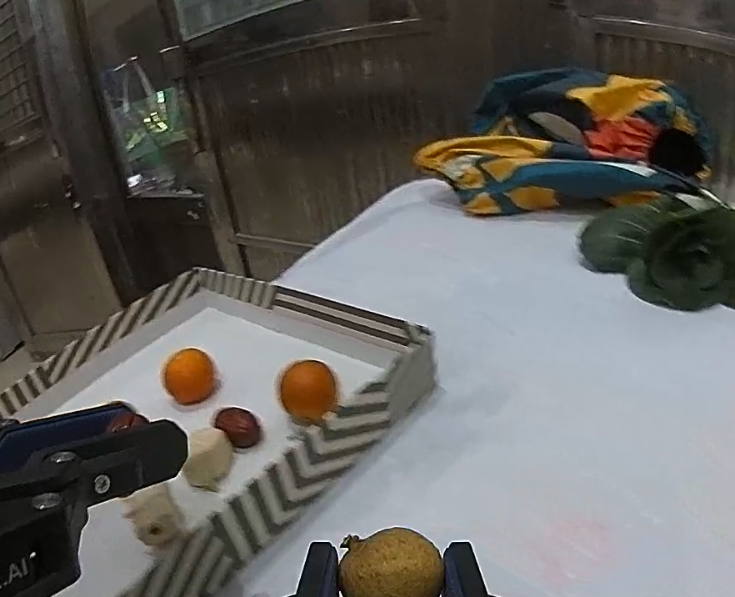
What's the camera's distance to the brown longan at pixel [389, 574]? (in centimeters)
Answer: 9.7 cm.
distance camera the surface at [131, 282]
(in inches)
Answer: 75.5 in.
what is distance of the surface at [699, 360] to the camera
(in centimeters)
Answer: 26.8 cm.
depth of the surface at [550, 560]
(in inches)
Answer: 6.8 in.
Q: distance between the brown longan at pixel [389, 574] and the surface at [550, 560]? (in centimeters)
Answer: 11.0 cm.
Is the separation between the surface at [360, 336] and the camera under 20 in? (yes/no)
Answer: Yes.
